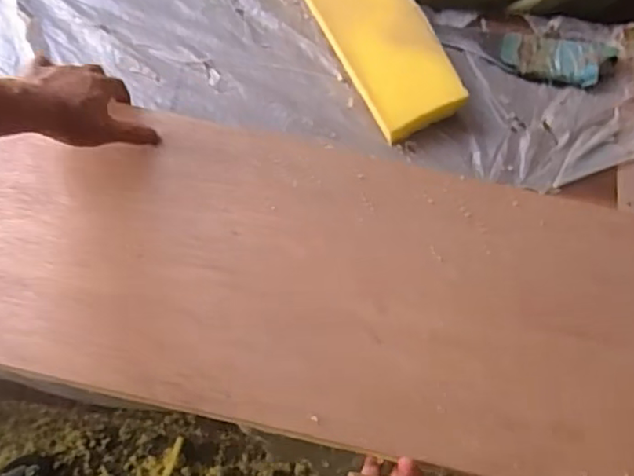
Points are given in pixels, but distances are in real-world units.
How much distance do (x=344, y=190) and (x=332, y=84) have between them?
0.500 feet

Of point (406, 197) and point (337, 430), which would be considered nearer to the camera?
point (337, 430)

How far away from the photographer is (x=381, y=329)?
57.2cm

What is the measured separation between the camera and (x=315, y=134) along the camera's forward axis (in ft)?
2.29

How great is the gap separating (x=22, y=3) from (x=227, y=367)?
514 millimetres

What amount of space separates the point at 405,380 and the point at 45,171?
41.7cm

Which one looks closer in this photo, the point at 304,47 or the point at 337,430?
the point at 337,430

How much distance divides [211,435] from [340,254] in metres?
0.68

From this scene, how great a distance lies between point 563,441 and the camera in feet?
1.71

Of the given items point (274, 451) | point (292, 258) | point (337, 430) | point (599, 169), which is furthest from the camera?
point (274, 451)

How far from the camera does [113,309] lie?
0.57m

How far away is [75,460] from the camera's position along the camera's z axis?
121.8cm

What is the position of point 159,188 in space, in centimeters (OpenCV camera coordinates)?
(-15.9, -4.7, 63.3)

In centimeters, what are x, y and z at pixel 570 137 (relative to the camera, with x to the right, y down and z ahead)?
(28.3, -10.9, 68.6)

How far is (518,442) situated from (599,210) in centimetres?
26.0

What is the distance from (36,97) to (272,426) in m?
0.34

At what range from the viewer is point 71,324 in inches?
22.38

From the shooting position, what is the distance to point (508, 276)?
59.1 centimetres

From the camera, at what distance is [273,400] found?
54.5 centimetres

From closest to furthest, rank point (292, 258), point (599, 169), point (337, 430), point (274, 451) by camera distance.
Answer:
1. point (337, 430)
2. point (292, 258)
3. point (599, 169)
4. point (274, 451)

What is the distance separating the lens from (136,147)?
64.4 cm

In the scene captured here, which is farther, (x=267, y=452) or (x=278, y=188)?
(x=267, y=452)

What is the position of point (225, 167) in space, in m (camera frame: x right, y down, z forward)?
(-0.094, -0.069, 0.645)
